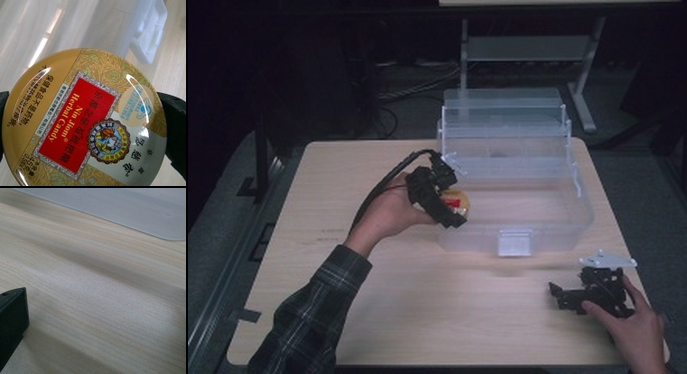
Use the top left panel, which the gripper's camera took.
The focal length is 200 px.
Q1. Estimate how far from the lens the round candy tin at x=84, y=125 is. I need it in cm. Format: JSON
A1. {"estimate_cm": 7.8}

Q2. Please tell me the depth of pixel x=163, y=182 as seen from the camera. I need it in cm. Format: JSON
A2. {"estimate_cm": 24.0}

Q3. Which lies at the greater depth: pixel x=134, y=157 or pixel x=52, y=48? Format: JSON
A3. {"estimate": "pixel x=52, y=48"}

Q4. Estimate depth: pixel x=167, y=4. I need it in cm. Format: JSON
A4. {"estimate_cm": 30.6}

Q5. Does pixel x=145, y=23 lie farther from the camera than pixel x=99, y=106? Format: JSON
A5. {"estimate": true}

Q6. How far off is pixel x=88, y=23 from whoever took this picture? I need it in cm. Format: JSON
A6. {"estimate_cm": 28.1}

